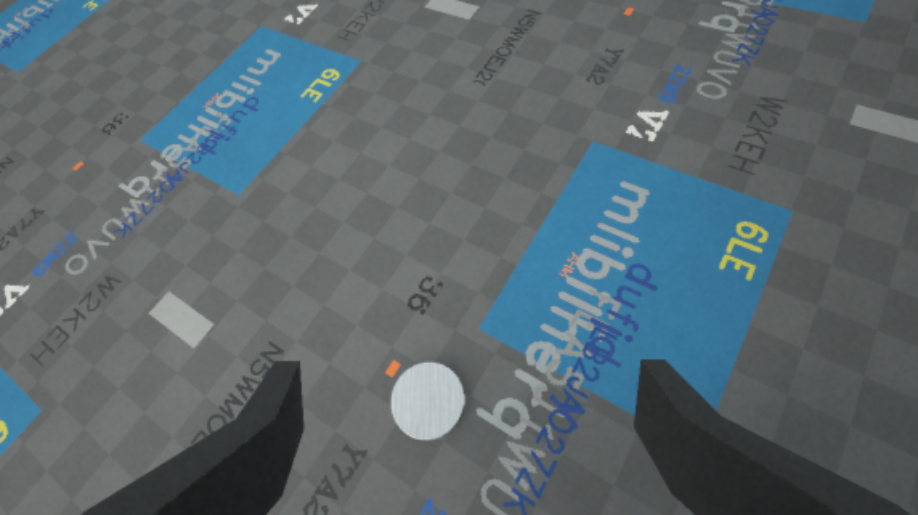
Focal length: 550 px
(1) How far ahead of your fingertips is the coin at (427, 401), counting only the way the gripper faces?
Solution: 3 centimeters
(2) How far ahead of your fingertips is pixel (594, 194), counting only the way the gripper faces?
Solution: 8 centimeters
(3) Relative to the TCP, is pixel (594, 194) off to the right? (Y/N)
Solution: Y
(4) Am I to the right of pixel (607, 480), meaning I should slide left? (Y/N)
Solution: N
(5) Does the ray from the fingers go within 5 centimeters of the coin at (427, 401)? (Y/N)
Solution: Y
